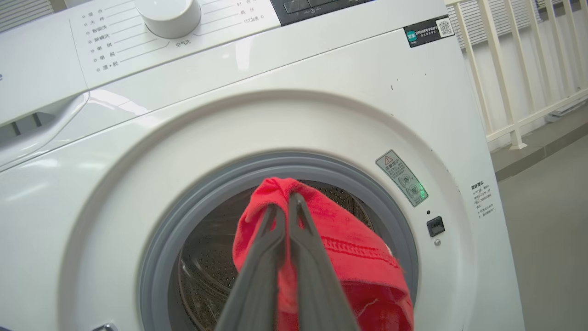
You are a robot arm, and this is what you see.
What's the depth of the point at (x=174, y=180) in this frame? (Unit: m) 0.185 m
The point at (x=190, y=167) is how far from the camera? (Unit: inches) 7.4 in
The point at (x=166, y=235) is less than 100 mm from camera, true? no
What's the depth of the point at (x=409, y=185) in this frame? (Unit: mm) 249 mm
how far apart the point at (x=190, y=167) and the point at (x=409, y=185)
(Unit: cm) 22.6 cm
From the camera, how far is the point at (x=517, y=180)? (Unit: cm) 95.4 cm
